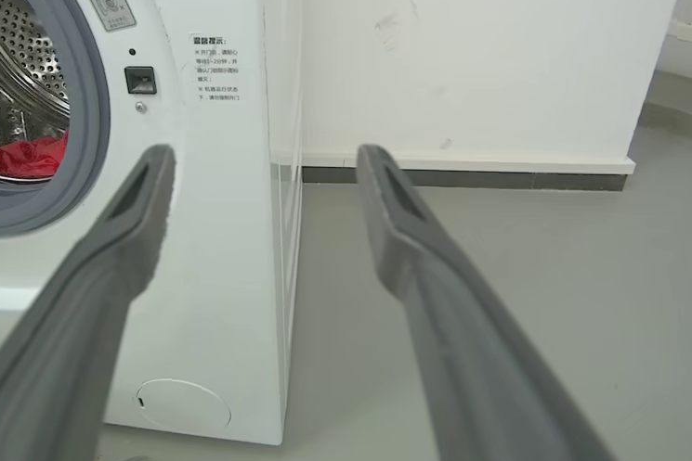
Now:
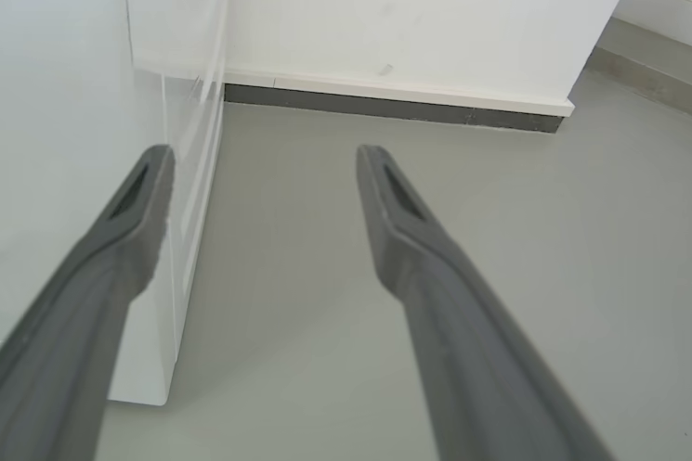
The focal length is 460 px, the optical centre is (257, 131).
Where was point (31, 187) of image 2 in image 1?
[197, 248]
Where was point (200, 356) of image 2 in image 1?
[304, 405]
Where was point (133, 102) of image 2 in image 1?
[269, 185]
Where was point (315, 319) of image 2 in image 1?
[403, 372]
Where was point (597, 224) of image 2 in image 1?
[673, 275]
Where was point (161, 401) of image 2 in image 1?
[277, 441]
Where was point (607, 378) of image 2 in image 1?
out of view
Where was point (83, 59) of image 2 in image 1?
[241, 161]
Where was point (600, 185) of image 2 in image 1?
[672, 237]
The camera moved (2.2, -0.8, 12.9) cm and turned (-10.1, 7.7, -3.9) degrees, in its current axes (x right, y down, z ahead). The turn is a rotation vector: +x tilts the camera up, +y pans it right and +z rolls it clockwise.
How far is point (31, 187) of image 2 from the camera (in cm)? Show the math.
Match in image 1: (197, 248)
Lens distortion: small
Corrected for the turn = (197, 248) rotated by (10.1, -7.7, 3.9) degrees = (130, 160)
Disparity in x = 130 - 31 = 99 px
Pixels from centre = 130 - 257 = -127 px
Depth = (focal length * move right - pixels from centre * move ahead) / disparity = (460 * 2.2 - (-127) * 12.9) / 99 = (1012 - (-1638.3)) / 99 = 2650.3 / 99 = 26.8 cm
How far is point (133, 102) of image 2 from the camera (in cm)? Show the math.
Match in image 1: (269, 185)
Lens distortion: small
Corrected for the turn = (269, 185) rotated by (10.1, -7.7, 3.9) degrees = (206, 102)
Disparity in x = 206 - 133 = 73 px
Pixels from centre = 206 - 257 = -51 px
Depth = (focal length * move right - pixels from centre * move ahead) / disparity = (460 * 2.2 - (-51) * 12.9) / 73 = (1012 - (-657.9)) / 73 = 1669.9 / 73 = 22.9 cm
